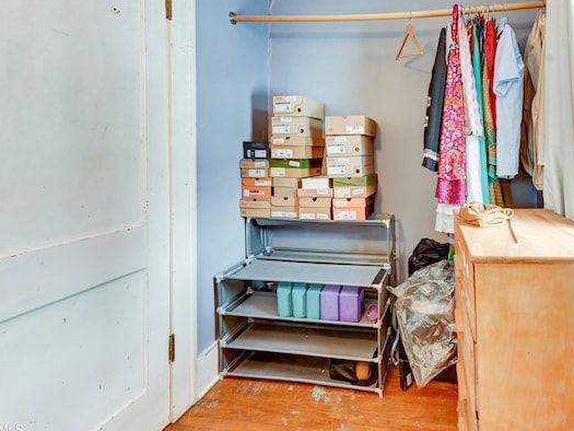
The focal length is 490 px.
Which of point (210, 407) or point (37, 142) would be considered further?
point (210, 407)

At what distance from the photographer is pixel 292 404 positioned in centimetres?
225

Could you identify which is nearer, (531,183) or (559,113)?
(559,113)

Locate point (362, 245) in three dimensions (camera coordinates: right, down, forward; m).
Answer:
(0.46, 0.18, 3.01)

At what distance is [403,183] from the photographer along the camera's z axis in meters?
2.94

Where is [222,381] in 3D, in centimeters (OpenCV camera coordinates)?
(-33, 84, 246)

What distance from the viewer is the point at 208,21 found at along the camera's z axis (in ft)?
7.63

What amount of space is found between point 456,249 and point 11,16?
1.56m

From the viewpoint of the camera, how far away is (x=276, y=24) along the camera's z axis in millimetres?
3074

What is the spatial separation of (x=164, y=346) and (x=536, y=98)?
2001 mm

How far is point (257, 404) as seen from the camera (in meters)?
2.24

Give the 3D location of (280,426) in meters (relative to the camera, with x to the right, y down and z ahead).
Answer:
(-0.03, 0.89, 2.06)

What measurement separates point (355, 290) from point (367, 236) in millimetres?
627

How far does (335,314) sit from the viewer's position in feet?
7.90

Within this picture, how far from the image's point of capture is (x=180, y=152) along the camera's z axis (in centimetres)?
205

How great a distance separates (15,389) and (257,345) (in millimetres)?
1411

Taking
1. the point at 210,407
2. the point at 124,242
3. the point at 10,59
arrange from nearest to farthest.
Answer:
the point at 10,59 → the point at 124,242 → the point at 210,407

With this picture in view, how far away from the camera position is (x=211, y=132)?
2.37 meters

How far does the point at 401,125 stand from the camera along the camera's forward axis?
9.61 ft

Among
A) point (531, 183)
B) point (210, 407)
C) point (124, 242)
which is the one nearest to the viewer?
point (124, 242)

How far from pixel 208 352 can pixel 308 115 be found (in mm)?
1339

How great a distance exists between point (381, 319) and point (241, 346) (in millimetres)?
718
